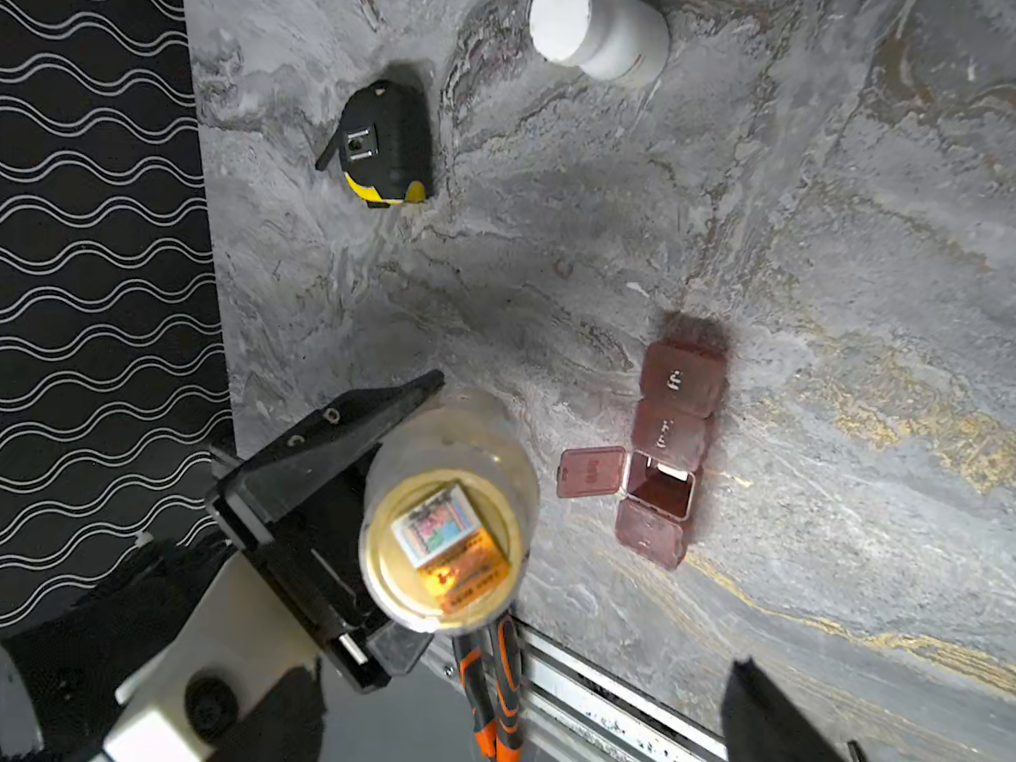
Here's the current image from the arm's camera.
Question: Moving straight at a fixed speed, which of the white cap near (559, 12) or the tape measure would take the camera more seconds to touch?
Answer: the tape measure

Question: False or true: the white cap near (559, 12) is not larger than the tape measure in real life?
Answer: true

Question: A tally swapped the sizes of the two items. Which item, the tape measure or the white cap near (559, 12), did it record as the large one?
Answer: the white cap

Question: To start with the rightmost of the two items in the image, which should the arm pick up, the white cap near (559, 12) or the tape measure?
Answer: the white cap

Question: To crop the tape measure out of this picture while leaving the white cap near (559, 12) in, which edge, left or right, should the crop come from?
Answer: left

